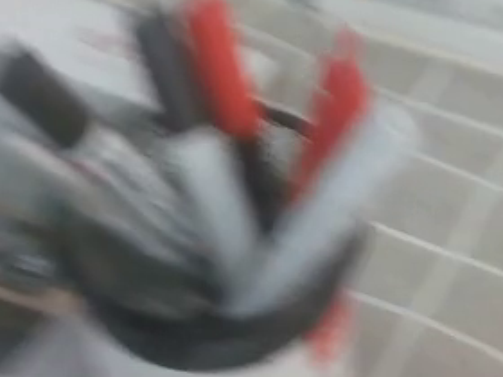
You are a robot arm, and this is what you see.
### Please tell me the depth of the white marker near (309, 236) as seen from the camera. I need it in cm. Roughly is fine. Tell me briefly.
The distance between the lens and the white marker near (309, 236) is 28 centimeters.

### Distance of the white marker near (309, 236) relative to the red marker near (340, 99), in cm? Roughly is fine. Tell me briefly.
The distance from the red marker near (340, 99) to the white marker near (309, 236) is 4 centimeters.

